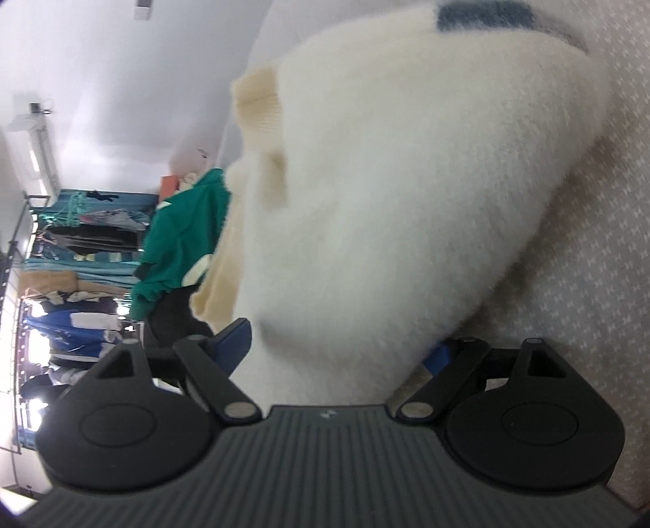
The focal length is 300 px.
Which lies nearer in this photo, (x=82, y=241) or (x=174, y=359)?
(x=174, y=359)

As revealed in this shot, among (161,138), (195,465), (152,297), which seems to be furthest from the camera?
(161,138)

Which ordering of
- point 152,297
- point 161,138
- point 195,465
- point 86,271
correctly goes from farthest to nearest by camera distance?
1. point 161,138
2. point 86,271
3. point 152,297
4. point 195,465

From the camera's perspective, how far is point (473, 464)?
0.039 meters

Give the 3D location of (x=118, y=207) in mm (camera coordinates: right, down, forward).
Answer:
(-1434, -315, 1633)

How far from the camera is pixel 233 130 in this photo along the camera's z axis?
70.6cm

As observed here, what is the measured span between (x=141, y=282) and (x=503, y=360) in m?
0.722

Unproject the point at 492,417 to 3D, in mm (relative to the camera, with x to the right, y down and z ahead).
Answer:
(34, 34, 50)

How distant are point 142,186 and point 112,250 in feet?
2.235

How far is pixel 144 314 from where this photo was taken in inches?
23.92

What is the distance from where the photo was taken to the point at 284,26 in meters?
0.381

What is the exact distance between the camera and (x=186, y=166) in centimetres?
201.8

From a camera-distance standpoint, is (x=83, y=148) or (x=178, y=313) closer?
(x=178, y=313)

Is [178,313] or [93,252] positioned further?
[93,252]

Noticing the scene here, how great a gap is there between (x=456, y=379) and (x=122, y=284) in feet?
6.164

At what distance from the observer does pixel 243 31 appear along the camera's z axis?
121.2cm

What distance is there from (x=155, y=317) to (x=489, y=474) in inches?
29.15

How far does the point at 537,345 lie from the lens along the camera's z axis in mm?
77

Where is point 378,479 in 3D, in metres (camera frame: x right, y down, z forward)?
(0.008, 0.037, 0.039)

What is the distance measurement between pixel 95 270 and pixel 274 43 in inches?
67.33

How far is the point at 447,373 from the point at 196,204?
0.684 m

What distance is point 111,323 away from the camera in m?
1.222

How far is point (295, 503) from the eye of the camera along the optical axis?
34 millimetres
